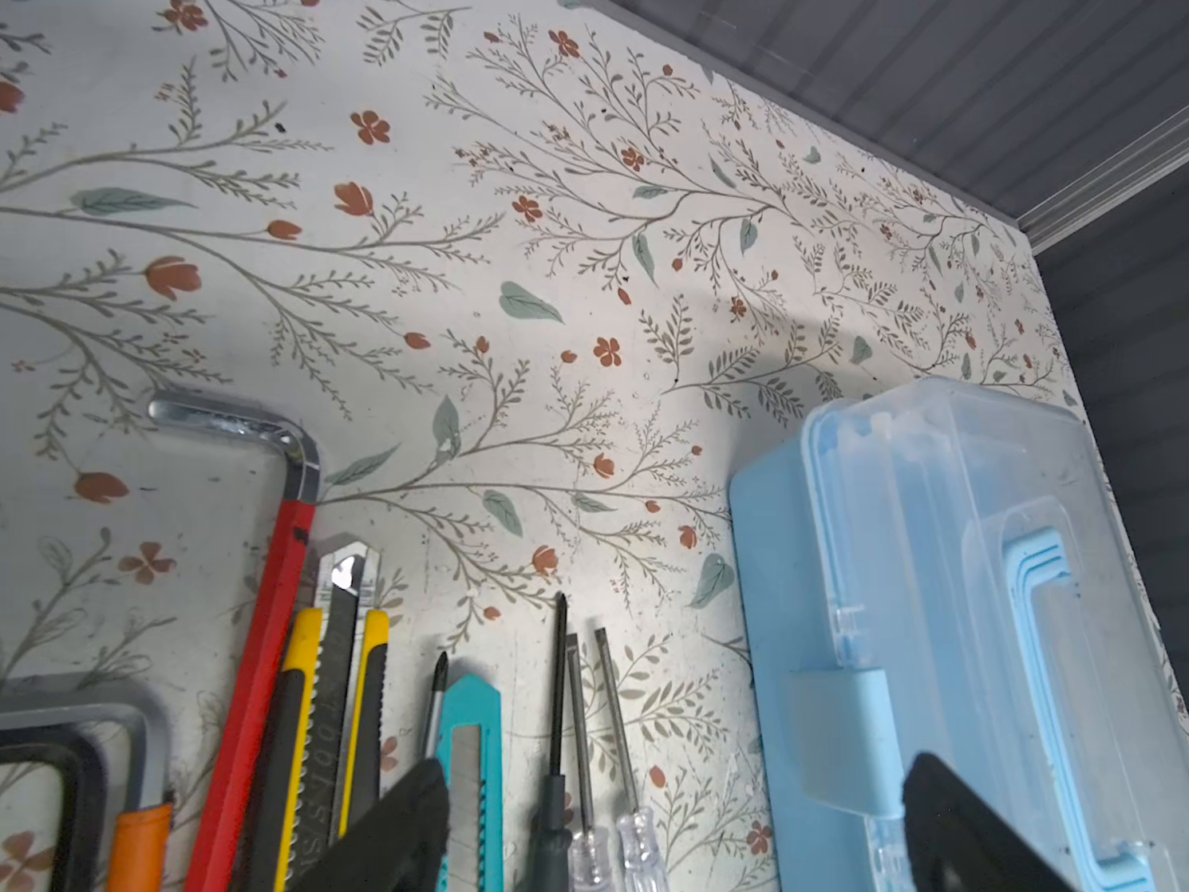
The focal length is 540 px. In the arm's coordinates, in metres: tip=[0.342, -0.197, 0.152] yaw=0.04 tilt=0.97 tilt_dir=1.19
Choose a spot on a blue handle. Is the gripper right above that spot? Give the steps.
Blue handle: at (1118, 879)
Where the gripper would land: (487, 751)
Offset right in the picture ~ 0.193 m
Offset up in the picture ~ -0.040 m
Picture right, in the arm's axes = (cos(yaw), sin(yaw)) = (cos(0.04), sin(0.04)) = (0.999, 0.040)
Picture up, in the arm's axes = (-sin(yaw), cos(yaw)) = (-0.040, 0.999)
Move = offset right * picture right + offset up * picture up = 0.193 * (0.999, 0.040) + (-0.040) * (-0.040, 0.999) = (0.194, -0.032) m
New position = tip + move = (0.342, -0.197) + (0.194, -0.032) = (0.536, -0.229) m
Length of the move = sqrt(0.194**2 + (-0.032)**2) = 0.197 m
Lined up (within 0.02 m)? 0.197 >= 0.02, so no
